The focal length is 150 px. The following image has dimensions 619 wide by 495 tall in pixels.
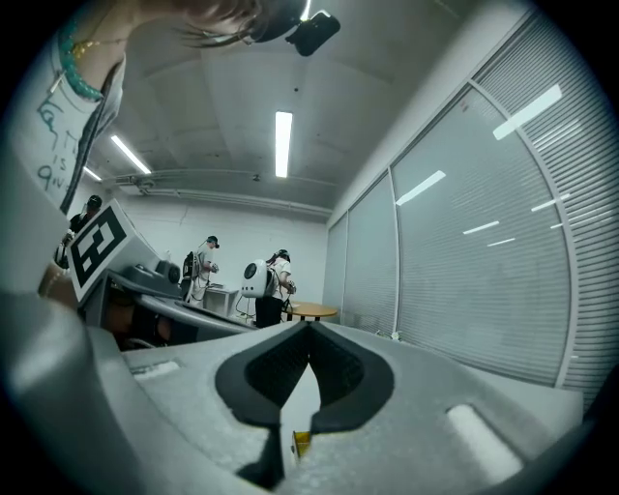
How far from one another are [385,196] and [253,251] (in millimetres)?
2980

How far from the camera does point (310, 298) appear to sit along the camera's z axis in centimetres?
332.0

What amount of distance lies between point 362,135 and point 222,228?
3704 mm

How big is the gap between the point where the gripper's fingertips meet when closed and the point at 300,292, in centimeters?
335.9

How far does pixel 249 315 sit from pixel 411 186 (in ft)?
10.735

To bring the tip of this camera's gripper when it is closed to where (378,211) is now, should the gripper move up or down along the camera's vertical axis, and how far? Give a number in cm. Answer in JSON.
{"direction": "up", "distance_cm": 50.6}

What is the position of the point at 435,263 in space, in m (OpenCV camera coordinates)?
(0.845, 0.093, 0.806)

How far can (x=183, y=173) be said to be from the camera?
3260 mm

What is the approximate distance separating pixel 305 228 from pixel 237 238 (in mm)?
1725

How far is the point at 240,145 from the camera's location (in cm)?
273.2

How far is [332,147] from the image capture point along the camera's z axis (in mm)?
2589

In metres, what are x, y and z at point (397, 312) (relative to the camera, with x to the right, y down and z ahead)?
(0.737, 0.531, 1.067)

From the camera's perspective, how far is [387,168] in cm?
143.1

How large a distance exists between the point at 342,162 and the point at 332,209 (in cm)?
112.2

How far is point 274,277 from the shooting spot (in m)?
1.669

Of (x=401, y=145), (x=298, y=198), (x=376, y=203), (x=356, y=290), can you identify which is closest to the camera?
(x=401, y=145)

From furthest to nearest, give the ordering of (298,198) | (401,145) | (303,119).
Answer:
(298,198)
(303,119)
(401,145)

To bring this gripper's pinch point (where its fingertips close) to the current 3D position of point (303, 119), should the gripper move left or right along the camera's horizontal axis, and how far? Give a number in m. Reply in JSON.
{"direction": "left", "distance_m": 0.119}

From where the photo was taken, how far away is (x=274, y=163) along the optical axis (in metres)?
3.246

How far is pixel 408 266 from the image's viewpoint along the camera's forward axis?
1.060 m

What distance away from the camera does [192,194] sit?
298.2cm

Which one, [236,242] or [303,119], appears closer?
[303,119]

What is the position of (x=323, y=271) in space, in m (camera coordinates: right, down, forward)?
(0.322, 0.526, 3.518)

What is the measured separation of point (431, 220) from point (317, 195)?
3.366m

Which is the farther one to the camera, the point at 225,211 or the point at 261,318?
the point at 225,211

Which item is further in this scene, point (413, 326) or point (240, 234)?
point (240, 234)

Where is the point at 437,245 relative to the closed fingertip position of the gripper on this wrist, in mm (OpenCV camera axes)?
(870, -84, 701)
